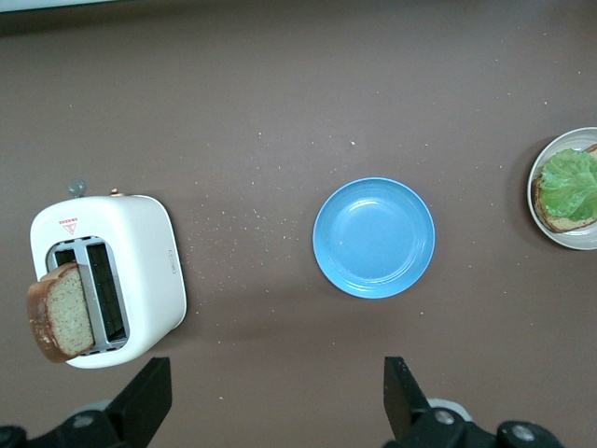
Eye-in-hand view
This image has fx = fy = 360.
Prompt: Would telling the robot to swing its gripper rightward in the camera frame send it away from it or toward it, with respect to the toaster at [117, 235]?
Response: away from it

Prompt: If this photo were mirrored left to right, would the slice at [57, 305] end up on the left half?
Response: no

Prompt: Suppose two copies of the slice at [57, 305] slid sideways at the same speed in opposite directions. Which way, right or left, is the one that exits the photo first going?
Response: left

